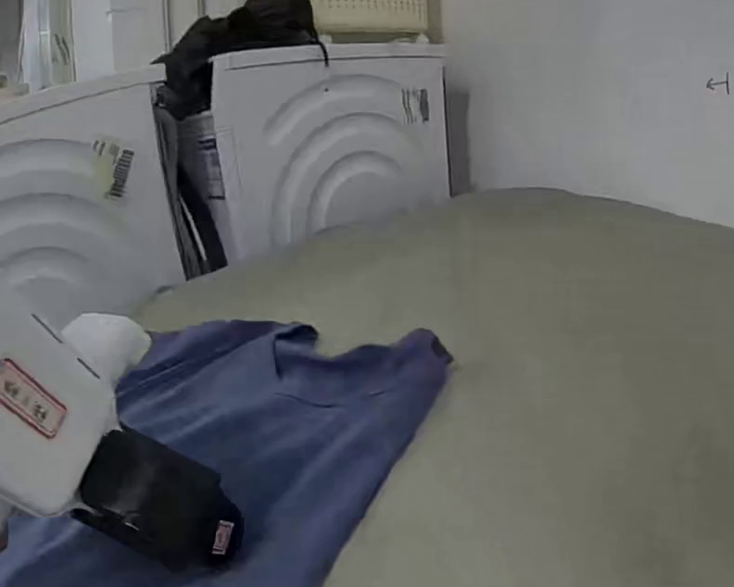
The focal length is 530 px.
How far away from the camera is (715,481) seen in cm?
22.0

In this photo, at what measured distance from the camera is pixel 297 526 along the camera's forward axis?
260 mm

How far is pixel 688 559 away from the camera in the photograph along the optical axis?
181 millimetres

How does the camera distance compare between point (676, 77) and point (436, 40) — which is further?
point (436, 40)

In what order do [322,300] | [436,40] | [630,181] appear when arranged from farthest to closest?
[436,40], [630,181], [322,300]

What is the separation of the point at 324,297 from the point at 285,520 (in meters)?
0.350

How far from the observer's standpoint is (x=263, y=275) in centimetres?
72.3

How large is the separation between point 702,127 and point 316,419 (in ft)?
2.963

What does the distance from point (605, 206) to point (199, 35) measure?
81.1 cm

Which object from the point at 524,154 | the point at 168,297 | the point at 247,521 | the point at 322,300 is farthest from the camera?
the point at 524,154

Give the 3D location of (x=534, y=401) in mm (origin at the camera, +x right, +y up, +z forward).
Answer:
(109, -70, 329)

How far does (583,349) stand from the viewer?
0.389 m

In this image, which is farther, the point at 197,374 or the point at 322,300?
the point at 322,300

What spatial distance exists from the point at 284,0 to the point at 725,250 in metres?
0.909

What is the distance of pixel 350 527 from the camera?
253 mm

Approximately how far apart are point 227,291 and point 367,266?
0.603 ft

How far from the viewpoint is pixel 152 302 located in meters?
0.720

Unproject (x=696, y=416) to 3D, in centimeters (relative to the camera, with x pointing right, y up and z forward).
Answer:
(20.5, -7.2, 27.7)

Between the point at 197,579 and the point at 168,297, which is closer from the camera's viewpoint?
the point at 197,579

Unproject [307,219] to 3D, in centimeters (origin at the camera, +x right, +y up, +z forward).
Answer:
(-11.6, 14.0, 101.1)

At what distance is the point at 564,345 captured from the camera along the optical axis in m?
0.397

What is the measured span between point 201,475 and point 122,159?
0.685 meters

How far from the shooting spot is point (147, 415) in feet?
1.344
